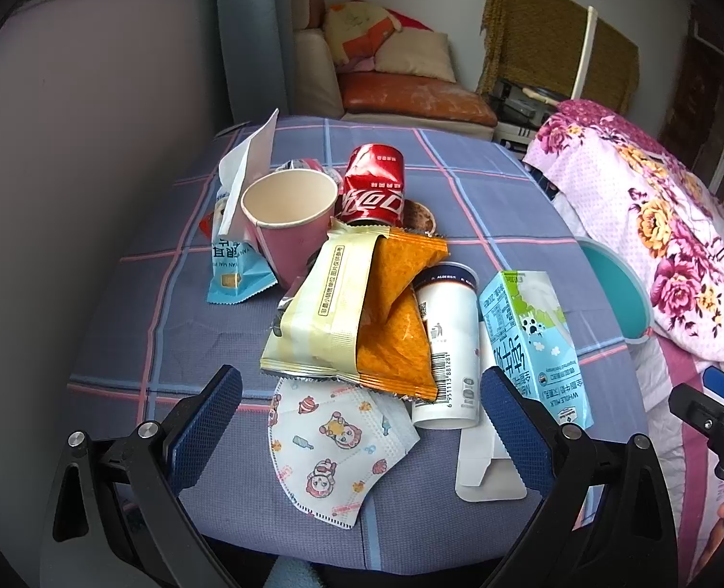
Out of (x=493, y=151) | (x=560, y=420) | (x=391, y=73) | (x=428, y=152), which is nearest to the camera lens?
(x=560, y=420)

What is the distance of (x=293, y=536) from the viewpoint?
0.135 m

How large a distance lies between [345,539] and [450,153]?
524mm

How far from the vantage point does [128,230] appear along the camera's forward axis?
370mm

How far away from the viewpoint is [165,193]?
0.343m

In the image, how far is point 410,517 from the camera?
0.148 metres

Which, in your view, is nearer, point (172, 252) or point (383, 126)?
point (172, 252)

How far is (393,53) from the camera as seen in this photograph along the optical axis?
1.078m

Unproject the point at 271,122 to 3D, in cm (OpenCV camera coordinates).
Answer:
(-8.0, -15.2, 21.9)

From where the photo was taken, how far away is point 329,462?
0.531 feet

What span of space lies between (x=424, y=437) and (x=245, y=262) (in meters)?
0.191

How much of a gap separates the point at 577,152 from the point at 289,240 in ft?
2.482

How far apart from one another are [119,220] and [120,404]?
33.8 cm

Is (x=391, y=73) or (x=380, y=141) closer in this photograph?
(x=380, y=141)

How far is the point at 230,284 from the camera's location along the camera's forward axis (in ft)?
0.775

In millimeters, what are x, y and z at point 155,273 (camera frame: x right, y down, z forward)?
(-219, -21, 256)

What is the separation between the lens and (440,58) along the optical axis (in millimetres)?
1098
